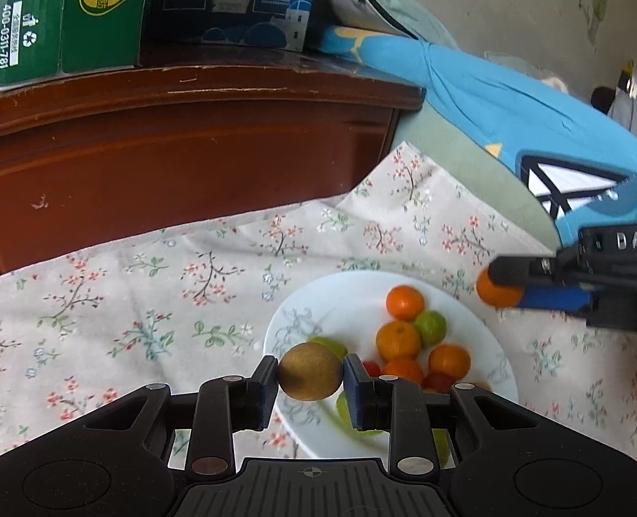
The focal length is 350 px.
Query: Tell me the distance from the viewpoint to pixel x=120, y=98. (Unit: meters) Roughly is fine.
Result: 0.20 meters
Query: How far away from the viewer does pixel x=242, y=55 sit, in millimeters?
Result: 320 millimeters
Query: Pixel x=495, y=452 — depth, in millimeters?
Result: 58 millimeters
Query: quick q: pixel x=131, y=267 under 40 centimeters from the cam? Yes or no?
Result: yes
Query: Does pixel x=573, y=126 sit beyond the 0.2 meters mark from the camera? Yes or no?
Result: yes
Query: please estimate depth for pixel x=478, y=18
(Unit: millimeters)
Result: 802 millimeters
